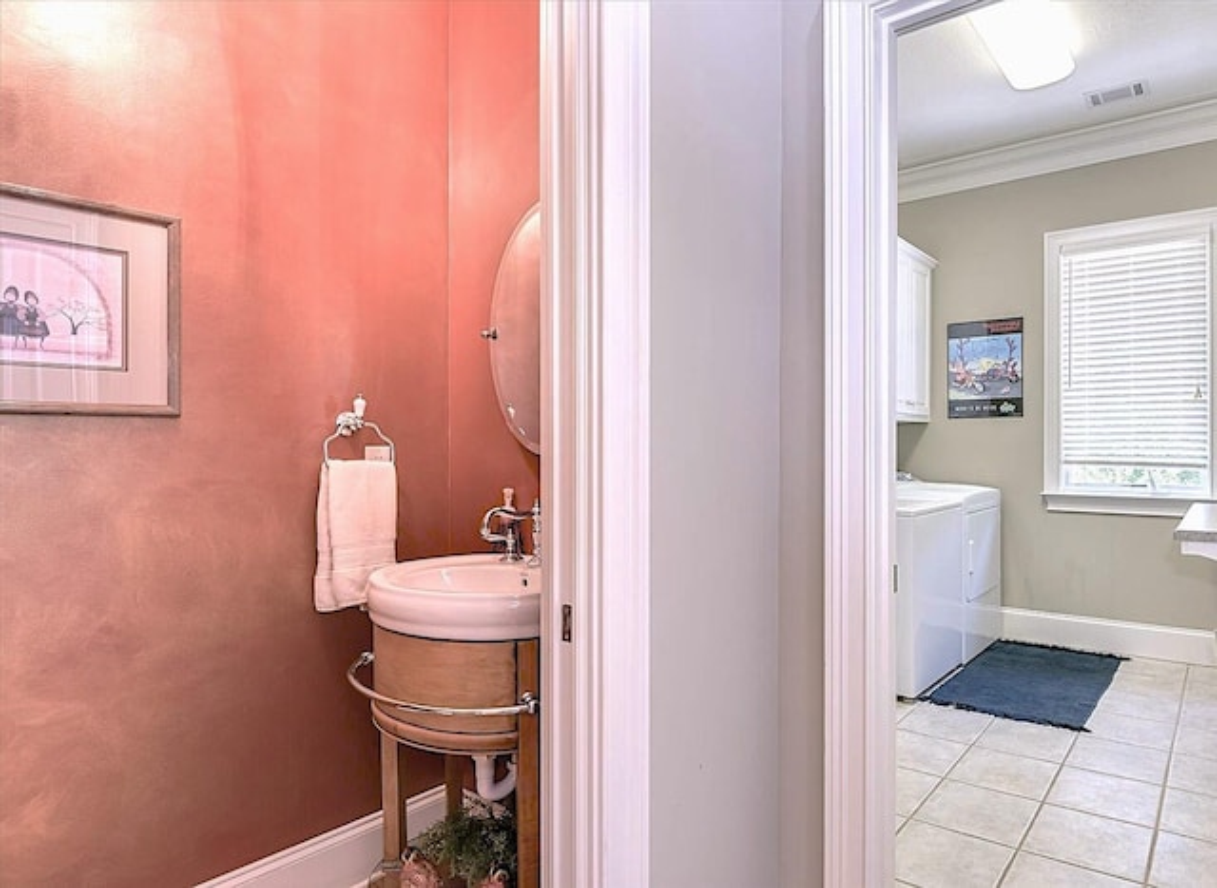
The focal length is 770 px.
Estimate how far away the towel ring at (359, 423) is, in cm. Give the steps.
Edge pixels: (322, 446), (395, 446)
True size ≈ 19.4 cm
Size in the image = 395 − 322 = 73 px
Distance = focal length × true size ÷ size in the image = 770 × 19.4 ÷ 73 = 204.6 cm
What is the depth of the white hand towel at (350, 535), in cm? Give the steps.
Edge pixels: (359, 459), (352, 607)
True size ≈ 37.1 cm
Size in the image = √((359 − 352)² + (607 − 459)²) = 148 px
Distance = focal length × true size ÷ size in the image = 770 × 37.1 ÷ 148 = 193.0 cm
